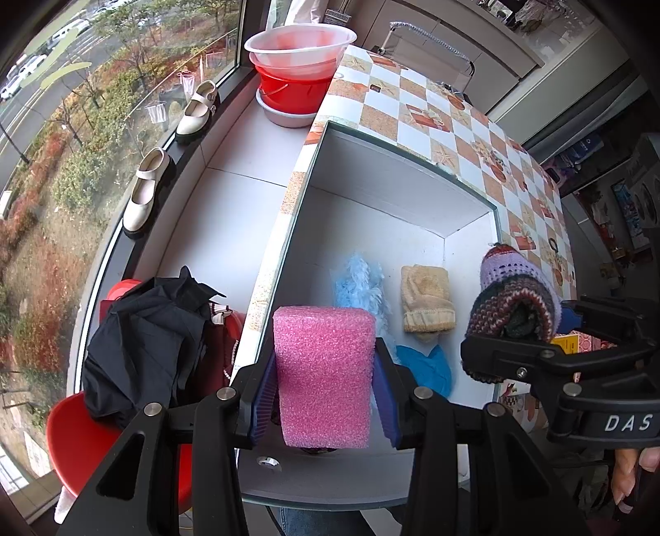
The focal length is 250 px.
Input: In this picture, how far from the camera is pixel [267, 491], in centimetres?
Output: 11.7 cm.
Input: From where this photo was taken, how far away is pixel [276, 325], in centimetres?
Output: 10.5 cm.
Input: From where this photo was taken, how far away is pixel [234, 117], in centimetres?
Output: 87.3 cm.
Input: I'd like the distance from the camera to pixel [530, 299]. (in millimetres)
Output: 82 mm.
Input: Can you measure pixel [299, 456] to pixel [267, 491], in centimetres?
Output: 8.3 cm.
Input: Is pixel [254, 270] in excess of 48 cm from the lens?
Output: Yes.
